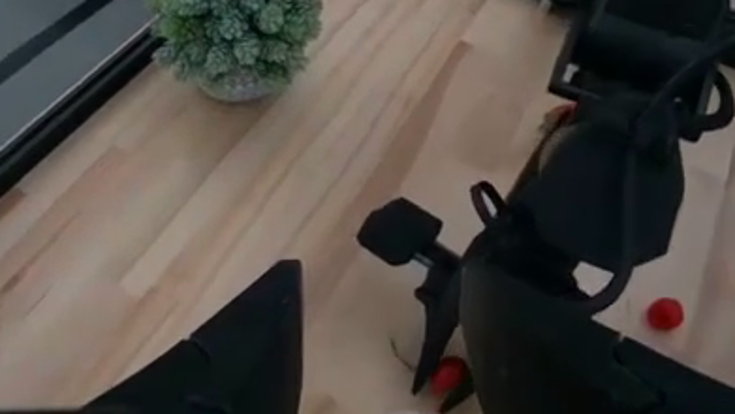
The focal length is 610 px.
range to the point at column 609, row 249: 0.285 m
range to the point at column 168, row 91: 0.563 m
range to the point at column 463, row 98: 0.598 m
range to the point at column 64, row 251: 0.451 m
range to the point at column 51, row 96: 1.684 m
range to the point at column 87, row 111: 0.528 m
